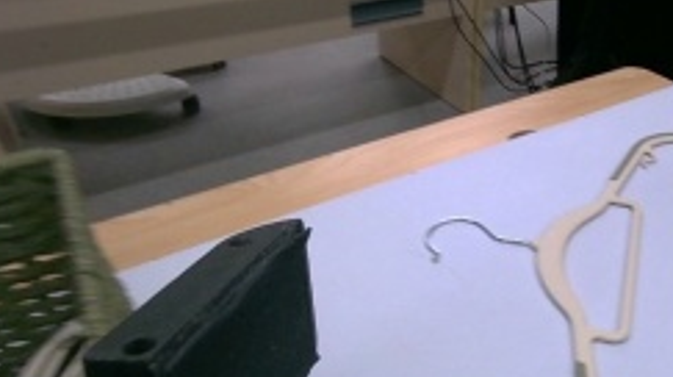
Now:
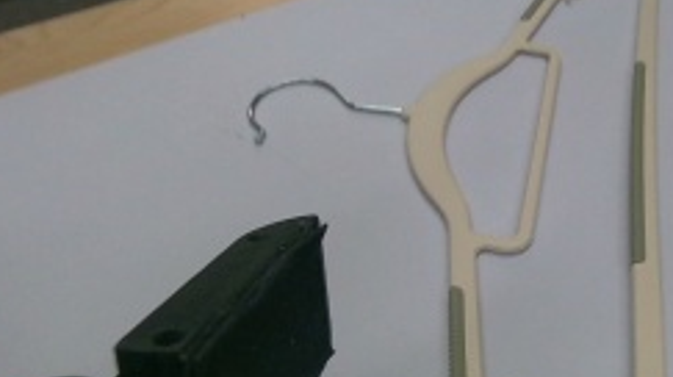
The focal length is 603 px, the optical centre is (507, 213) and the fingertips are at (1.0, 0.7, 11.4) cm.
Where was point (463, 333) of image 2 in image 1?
out of view
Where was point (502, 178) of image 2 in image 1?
[605, 292]
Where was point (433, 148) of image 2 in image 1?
[556, 268]
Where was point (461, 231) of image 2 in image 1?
[579, 324]
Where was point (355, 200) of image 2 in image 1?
[504, 304]
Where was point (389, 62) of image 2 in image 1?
[517, 208]
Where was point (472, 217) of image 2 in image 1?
[586, 317]
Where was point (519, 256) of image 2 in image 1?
[621, 345]
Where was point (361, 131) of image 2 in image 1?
[504, 256]
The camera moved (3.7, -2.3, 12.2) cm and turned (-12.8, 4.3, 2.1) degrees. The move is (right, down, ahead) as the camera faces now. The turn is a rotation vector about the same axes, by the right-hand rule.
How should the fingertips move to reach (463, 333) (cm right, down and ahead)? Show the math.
In image 1: out of view, so can't triangulate
Depth by eye: about 22.8 cm
Right of the camera = (x - centre x) * depth / focal length = (463 - 507) * 22.8 / 603 = -1.7 cm
Down from the camera = (y - centre y) * depth / focal length = (333 - 213) * 22.8 / 603 = 4.5 cm
Offset = (right, down, depth) - fingertips = (-1.7, 4.5, 22.8) - (1.0, 0.7, 11.4) = (-2.7, 3.8, 11.4) cm
Between the fingers? no
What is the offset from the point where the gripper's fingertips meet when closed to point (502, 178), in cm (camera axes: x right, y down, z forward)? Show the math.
In image 1: (605, 292)
Lens distortion: small
With the camera's turn undone = (605, 292) rotated by (12.8, -4.3, -2.1) degrees = (559, 154)
Parallax in x = 559 - 502 = 57 px
Pixels from centre = 559 - 507 = 52 px
Depth = (focal length * move right - pixels from centre * move ahead) / parallax = (603 * 3.7 - 52 * 12.2) / 57 = (2231.1 - 634.4) / 57 = 1596.7 / 57 = 28.0 cm
Right of the camera = (x - centre x) * depth / focal length = (502 - 507) * 28.0 / 603 = -0.2 cm
Down from the camera = (y - centre y) * depth / focal length = (178 - 213) * 28.0 / 603 = -1.6 cm
Offset = (right, down, depth) - fingertips = (-0.2, -1.6, 28.0) - (1.0, 0.7, 11.4) = (-1.2, -2.3, 16.6) cm
Between the fingers? no
